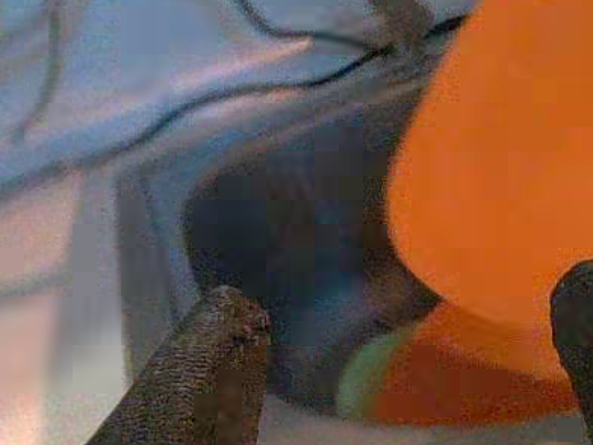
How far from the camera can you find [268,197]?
46.4 cm

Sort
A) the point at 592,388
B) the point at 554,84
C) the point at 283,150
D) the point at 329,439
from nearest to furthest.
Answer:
the point at 592,388
the point at 329,439
the point at 554,84
the point at 283,150

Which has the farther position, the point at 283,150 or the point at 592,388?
the point at 283,150

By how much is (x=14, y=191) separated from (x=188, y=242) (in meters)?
0.208

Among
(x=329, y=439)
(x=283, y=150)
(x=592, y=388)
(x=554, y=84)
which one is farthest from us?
(x=283, y=150)

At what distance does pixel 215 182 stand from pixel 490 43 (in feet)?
0.713

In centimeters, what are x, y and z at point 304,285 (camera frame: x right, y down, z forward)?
(0.7, 5.1, 48.4)

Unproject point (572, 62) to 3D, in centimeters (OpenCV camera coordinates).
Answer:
(12.1, -7.0, 26.1)

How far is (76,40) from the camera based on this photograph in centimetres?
50.1

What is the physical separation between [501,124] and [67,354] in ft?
0.730

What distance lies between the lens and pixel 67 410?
0.795 ft

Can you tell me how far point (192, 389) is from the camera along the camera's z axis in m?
0.074

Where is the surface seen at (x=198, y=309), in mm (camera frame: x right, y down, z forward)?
(-15, 13, 94)

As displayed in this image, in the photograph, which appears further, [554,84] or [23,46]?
[23,46]

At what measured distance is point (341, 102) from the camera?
1.616 ft

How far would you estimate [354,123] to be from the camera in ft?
1.588

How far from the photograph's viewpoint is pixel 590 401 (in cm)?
8.4

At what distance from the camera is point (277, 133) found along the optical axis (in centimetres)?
47.2

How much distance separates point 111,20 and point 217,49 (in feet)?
0.275

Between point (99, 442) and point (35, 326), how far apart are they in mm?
265

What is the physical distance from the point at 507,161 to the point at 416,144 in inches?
1.96

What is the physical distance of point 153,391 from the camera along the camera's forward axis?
7.4cm
